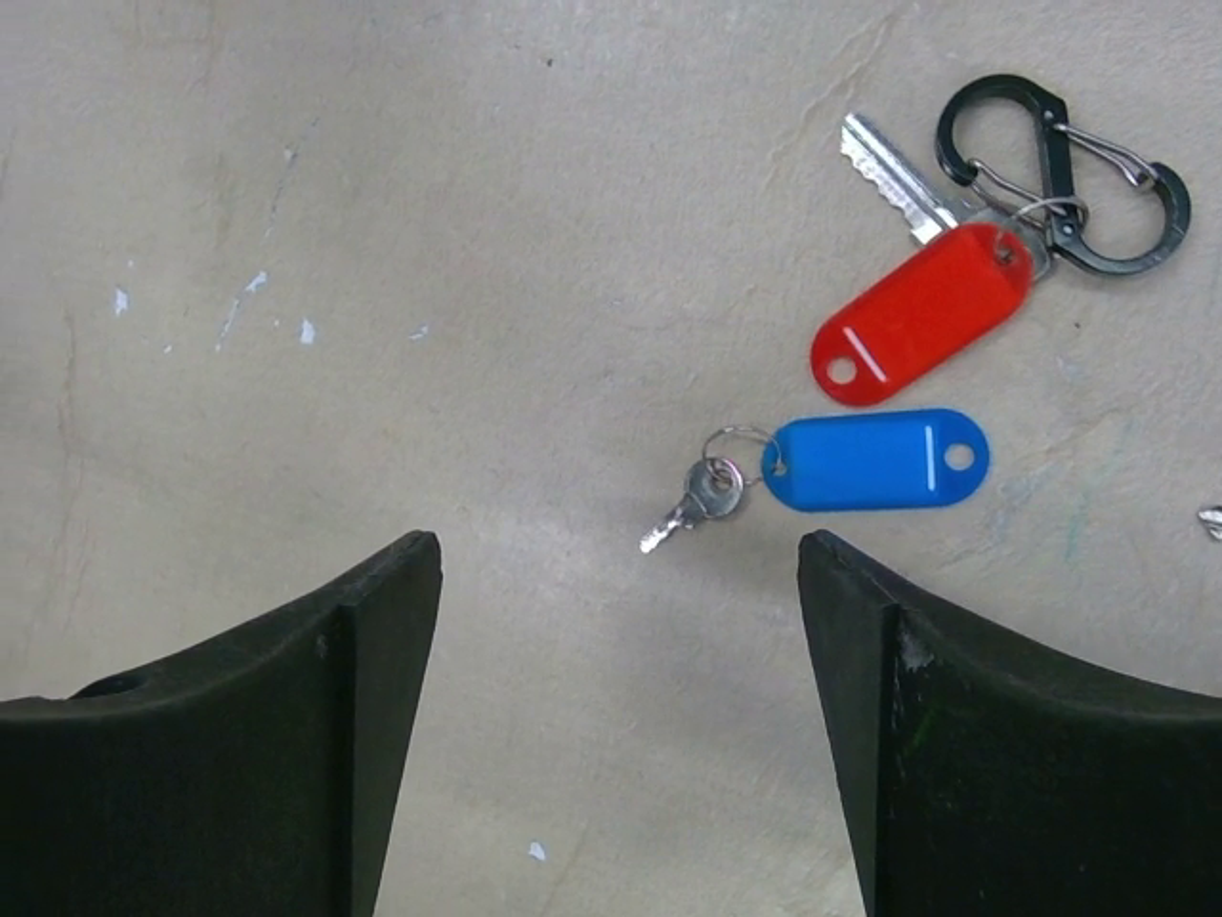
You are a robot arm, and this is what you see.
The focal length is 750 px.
Once the picture is rotated 180 degrees, which would have the larger top-origin y pixel value, the black carabiner or the blue tag at (875, 459)?
(A) the black carabiner (B) the blue tag
A
If this photo were printed on clear film and viewed from the back, would the blue tag at (875, 459) be on the right or left of the black carabiner?
(A) left (B) right
B
Reading the picture as a north-up map, is the black carabiner further north than the blue tag at (875, 459)?
(A) no (B) yes
B
An instruction says 'move ___ from the black carabiner to reach the small silver key at (692, 509)' in the camera's view. Which word would make it wrong, right or left?
(A) right (B) left
A
Trimming the image upward from its lower edge, which of the red-tagged key at (894, 169) or the small silver key at (692, 509) is the first to be trimmed off?
(A) the small silver key (B) the red-tagged key
A
